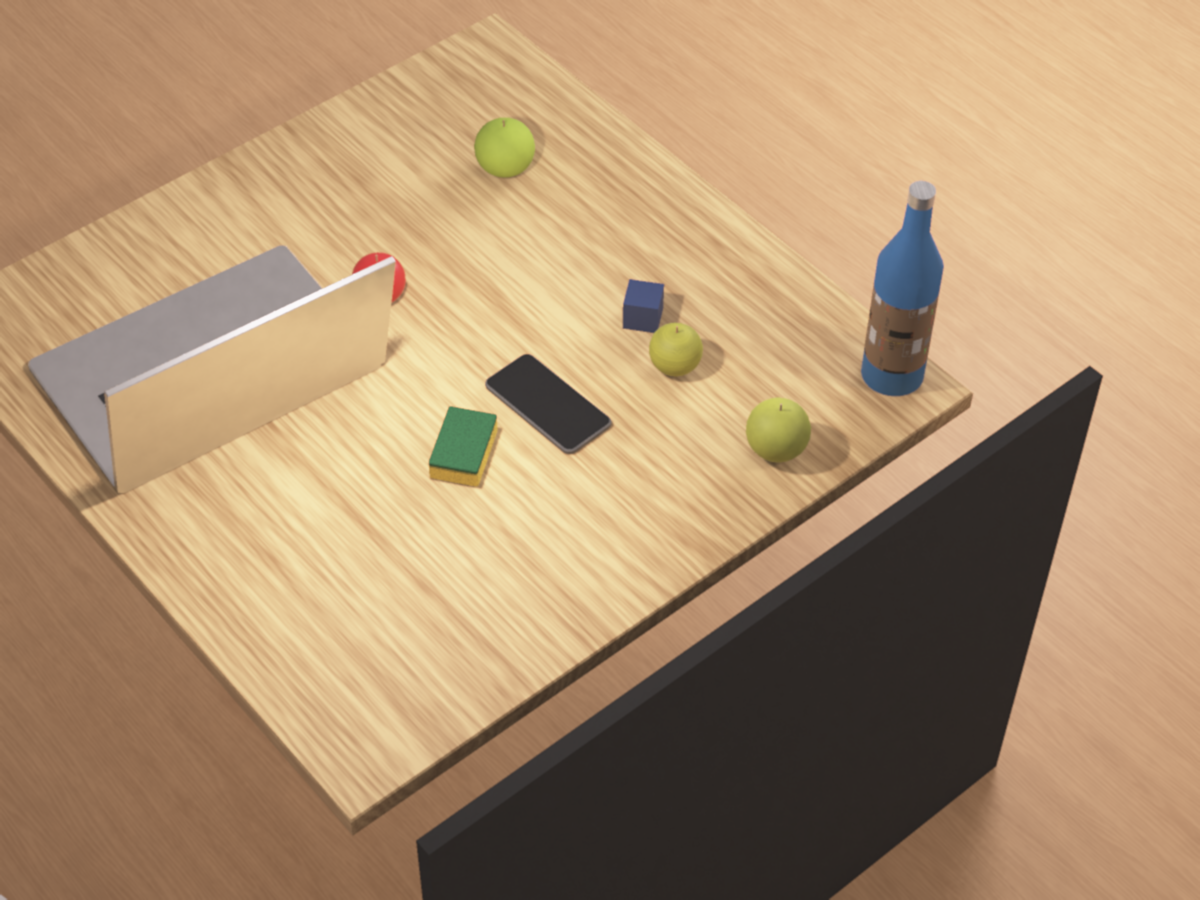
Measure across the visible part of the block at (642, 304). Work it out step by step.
Physical span ≈ 5.9 cm
Opposite edges: (639, 330), (646, 281)
Span in the image = √((646 - 639)² + (330 - 281)²) = 49 px
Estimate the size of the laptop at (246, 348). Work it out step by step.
Physical span ≈ 42.8 cm
Opposite edges: (71, 429), (393, 281)
Span in the image = √((393 - 71)² + (429 - 281)²) = 354 px
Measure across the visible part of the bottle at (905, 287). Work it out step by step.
Physical span ≈ 7.4 cm
Opposite edges: (874, 283), (938, 293)
Span in the image = √((938 - 874)² + (293 - 283)²) = 65 px
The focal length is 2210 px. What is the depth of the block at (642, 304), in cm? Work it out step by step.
Distance from the camera = focal length × physical span / span in the image = 2210 × 5.9 / 49 = 266.1 cm
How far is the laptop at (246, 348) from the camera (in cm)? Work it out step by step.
Distance from the camera = focal length × physical span / span in the image = 2210 × 42.8 / 354 = 267.2 cm
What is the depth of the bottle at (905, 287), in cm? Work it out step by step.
Distance from the camera = focal length × physical span / span in the image = 2210 × 7.4 / 65 = 251.6 cm
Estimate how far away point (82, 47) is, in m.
4.044
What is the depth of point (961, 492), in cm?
238.7
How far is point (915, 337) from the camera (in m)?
2.566
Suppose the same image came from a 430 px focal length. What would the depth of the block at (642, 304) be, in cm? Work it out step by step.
Distance from the camera = focal length × physical span / span in the image = 430 × 5.9 / 49 = 51.8 cm
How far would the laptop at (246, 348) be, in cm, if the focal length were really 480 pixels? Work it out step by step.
Distance from the camera = focal length × physical span / span in the image = 480 × 42.8 / 354 = 58.0 cm
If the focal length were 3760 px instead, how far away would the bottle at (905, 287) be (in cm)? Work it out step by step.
Distance from the camera = focal length × physical span / span in the image = 3760 × 7.4 / 65 = 428.1 cm
